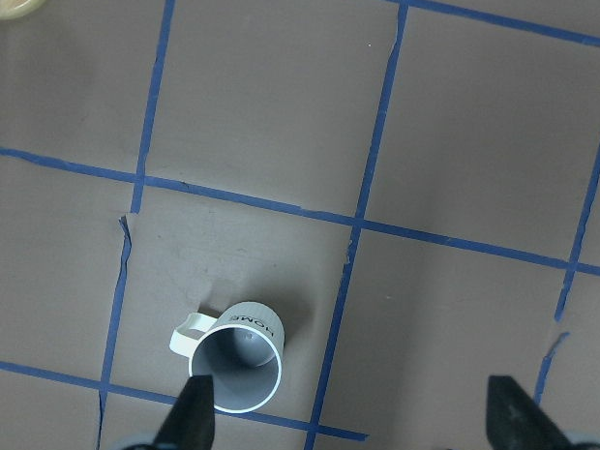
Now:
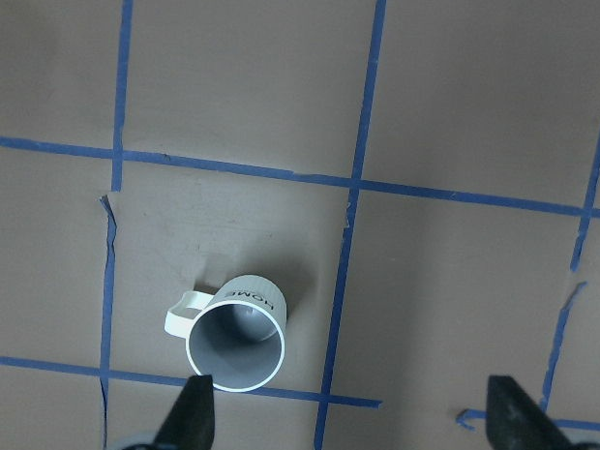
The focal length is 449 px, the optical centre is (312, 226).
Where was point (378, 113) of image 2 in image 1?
[384, 160]
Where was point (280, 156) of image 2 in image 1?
[290, 192]
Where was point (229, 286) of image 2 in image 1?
[233, 311]
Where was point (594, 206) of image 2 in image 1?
[579, 261]
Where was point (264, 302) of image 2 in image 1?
[265, 328]
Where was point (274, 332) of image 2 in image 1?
[271, 358]
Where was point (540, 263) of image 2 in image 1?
[527, 311]
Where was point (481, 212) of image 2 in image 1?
[473, 258]
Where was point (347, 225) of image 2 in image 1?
[348, 262]
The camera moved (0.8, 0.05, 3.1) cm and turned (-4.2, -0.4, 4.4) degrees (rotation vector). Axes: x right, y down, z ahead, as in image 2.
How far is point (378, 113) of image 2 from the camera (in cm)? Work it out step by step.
Same point in image 1: (384, 160)
Lens distortion: small
Without the rotation = (384, 160) rotated by (4.2, 0.4, -4.4) degrees = (382, 120)
Parallax in y = 120 - 113 = 7 px, too small to triangulate
Estimated depth ~ 44.8 cm
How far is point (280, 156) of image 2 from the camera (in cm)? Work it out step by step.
Same point in image 1: (290, 192)
Lens distortion: small
Without the rotation = (290, 192) rotated by (4.2, 0.4, -4.4) degrees = (289, 160)
Parallax in x = 289 - 280 = 9 px, too small to triangulate
Estimated depth ~ 45.5 cm
